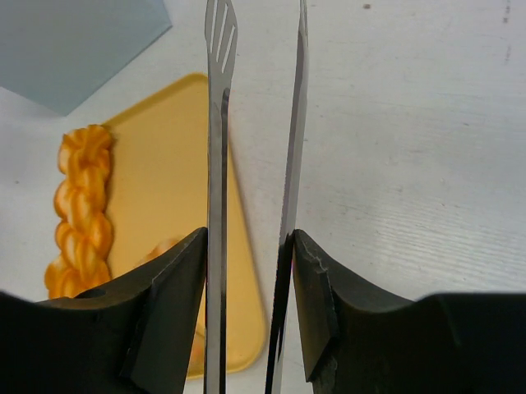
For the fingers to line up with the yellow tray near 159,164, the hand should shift 11.3 centimeters left.
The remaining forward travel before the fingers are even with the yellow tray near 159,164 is 18.2 centimeters.
